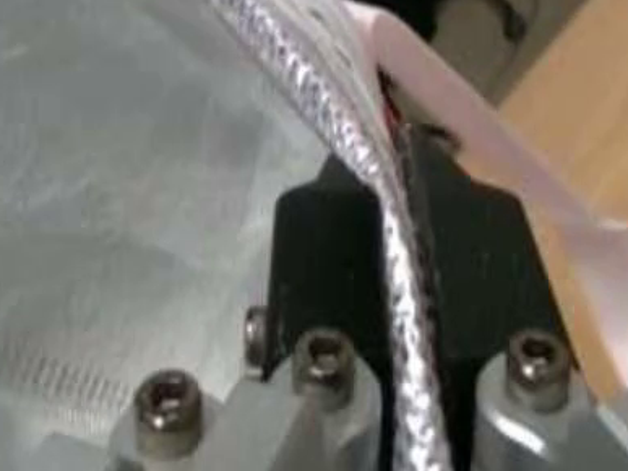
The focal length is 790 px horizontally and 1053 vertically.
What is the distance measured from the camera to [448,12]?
267.6 cm

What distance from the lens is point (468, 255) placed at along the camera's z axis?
111 millimetres

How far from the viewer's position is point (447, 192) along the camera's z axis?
0.397 feet

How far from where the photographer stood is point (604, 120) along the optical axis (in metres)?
0.574

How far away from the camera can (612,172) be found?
54.4cm
